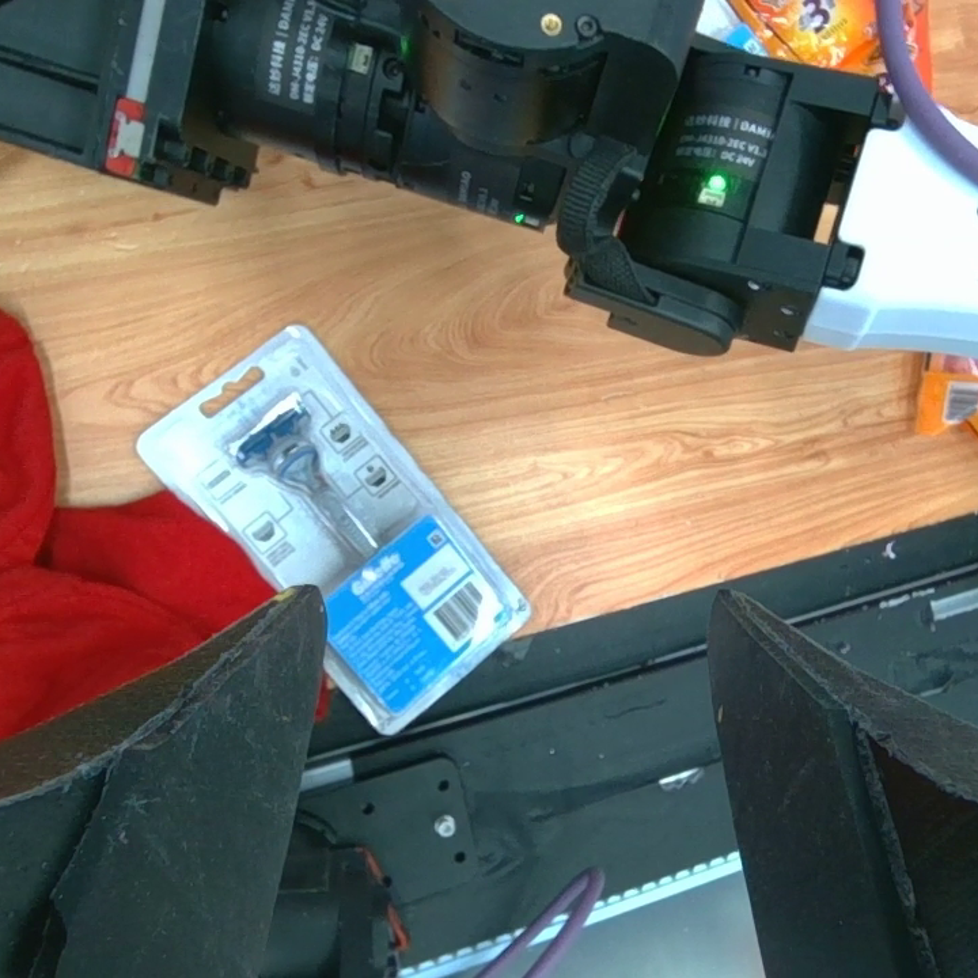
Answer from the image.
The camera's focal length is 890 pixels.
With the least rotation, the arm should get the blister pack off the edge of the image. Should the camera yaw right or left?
right
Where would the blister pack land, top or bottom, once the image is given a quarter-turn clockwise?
top
